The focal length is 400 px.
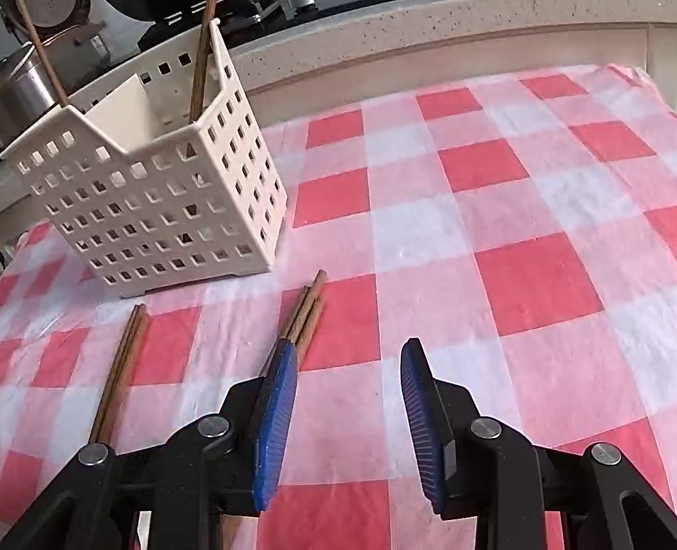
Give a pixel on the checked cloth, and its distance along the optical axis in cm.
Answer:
(539, 247), 20.2 cm

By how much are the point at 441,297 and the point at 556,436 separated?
9.3cm

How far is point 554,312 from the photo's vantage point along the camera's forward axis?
17.4 cm

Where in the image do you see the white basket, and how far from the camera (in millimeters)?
(162,201), 213 millimeters

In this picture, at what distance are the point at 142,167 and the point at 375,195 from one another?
0.516 feet

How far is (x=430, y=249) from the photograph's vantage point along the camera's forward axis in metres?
0.227

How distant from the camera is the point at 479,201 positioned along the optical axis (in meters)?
0.244

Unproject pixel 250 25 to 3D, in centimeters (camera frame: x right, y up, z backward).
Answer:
(-13.3, 36.9, -50.4)

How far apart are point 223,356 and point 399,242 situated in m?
0.123

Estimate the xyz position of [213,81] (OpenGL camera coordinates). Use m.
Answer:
(-0.077, 0.117, -0.217)

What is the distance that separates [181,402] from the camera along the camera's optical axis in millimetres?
203

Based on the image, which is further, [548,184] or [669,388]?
[548,184]

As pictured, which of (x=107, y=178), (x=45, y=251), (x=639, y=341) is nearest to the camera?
(x=639, y=341)

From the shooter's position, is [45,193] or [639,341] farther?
[45,193]

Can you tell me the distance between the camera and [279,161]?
0.359m

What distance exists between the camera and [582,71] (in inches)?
13.19

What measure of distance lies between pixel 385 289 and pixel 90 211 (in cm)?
19.0

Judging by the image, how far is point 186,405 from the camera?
201mm

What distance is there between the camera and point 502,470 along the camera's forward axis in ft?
0.210
